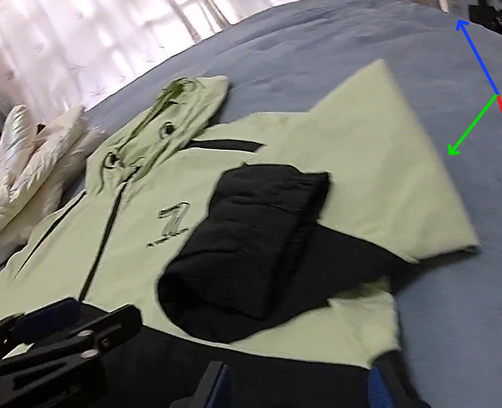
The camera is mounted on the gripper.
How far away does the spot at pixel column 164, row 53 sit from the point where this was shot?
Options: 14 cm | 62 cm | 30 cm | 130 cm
130 cm
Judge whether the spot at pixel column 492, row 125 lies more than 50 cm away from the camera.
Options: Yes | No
No
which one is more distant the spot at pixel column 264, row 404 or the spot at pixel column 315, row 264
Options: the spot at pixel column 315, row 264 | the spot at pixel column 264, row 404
the spot at pixel column 315, row 264
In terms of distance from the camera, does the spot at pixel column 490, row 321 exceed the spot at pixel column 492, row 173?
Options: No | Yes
No
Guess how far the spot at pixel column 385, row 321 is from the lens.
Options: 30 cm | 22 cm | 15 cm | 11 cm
15 cm
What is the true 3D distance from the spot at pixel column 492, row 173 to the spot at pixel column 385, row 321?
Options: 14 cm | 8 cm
14 cm
